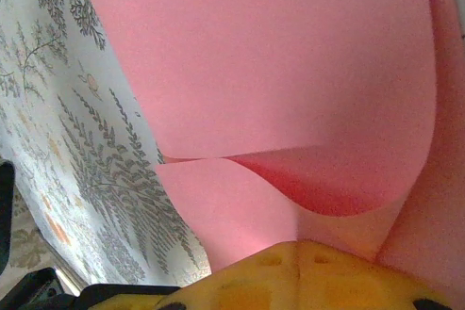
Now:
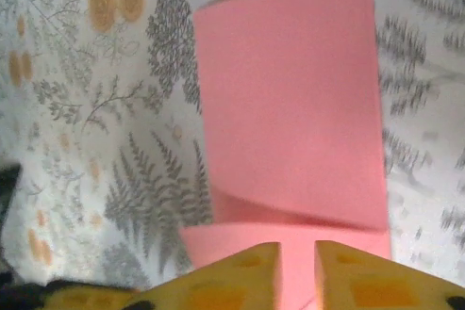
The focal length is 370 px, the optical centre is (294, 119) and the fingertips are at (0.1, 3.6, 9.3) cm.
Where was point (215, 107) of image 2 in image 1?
[120, 28]
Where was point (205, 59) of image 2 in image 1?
out of view
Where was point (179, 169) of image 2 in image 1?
[113, 133]
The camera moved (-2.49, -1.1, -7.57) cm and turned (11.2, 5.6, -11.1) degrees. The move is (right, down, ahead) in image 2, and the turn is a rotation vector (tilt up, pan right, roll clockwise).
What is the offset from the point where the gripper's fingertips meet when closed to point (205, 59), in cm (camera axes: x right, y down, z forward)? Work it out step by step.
Same point in image 1: out of view, so can't triangulate
Depth: about 19.1 cm
Right of the camera = (x - centre x) * depth / focal length = (205 - 294) * 19.1 / 370 = -4.6 cm
Down from the camera = (y - centre y) * depth / focal length = (59 - 119) * 19.1 / 370 = -3.1 cm
Offset = (right, down, depth) - fingertips = (-4.6, -3.1, 19.1) - (0.1, 3.6, 9.3) = (-4.7, -6.7, 9.8) cm
Would the fingertips close on that exact spot? no
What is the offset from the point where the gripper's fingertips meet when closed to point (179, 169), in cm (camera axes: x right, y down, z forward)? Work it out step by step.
Same point in image 1: (113, 133)
Lens distortion: small
With the camera's turn undone = (113, 133) rotated by (-11.2, -5.6, 11.1) degrees = (56, 167)
Shift in x = 56 - 179 = -123 px
Pixels from centre = 56 - 294 = -238 px
Depth = (focal length * move right - pixels from centre * move ahead) / shift = (370 * (-2.49) - (-238) * (-7.57)) / (-123) = (-921.3 - 1801.66) / (-123) = -2722.96 / (-123) = 22.1 cm
Right of the camera = (x - centre x) * depth / focal length = (179 - 294) * 22.1 / 370 = -6.9 cm
Down from the camera = (y - centre y) * depth / focal length = (169 - 119) * 22.1 / 370 = 3.0 cm
Offset = (right, down, depth) - fingertips = (-6.9, 3.0, 22.1) - (0.1, 3.6, 9.3) = (-7.0, -0.6, 12.8) cm
Would the fingertips close on that exact spot? no
